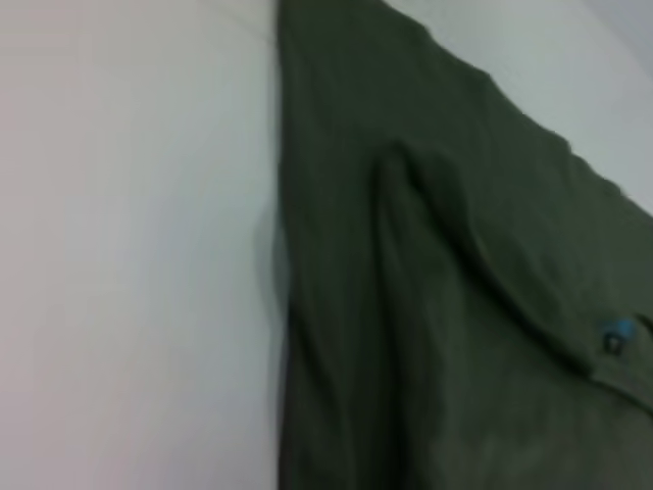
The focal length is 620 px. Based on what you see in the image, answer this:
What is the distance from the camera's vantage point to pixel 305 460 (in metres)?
0.22

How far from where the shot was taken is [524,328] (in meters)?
0.36

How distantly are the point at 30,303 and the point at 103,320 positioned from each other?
2.1 centimetres

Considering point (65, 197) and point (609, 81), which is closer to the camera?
point (65, 197)

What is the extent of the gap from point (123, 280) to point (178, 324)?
0.074 feet

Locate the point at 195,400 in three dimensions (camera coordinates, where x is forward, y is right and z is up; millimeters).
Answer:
(199, -39, -48)

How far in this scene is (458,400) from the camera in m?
0.28

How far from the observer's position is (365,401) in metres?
0.25

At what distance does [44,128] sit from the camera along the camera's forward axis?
0.21m

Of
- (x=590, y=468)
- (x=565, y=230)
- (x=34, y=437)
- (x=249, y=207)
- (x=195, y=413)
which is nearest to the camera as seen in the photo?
(x=34, y=437)

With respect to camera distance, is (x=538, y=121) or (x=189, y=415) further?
(x=538, y=121)

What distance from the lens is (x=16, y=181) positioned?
0.634 ft

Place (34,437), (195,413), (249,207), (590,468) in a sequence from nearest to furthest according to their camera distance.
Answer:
(34,437) < (195,413) < (249,207) < (590,468)

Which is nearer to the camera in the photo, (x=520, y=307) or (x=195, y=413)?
(x=195, y=413)

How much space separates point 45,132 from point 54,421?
0.316 feet

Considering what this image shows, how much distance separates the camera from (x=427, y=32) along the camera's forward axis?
46.5cm

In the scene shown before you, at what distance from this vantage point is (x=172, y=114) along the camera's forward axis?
252 mm

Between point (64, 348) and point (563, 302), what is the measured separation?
0.32 metres

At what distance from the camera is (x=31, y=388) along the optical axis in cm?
16.8

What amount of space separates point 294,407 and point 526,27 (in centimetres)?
58.4

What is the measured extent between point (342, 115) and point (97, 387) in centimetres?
20.5

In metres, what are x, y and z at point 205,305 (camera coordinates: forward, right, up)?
(0.218, -0.040, -0.020)

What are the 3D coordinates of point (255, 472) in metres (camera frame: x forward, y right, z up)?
(0.201, -0.020, -0.072)
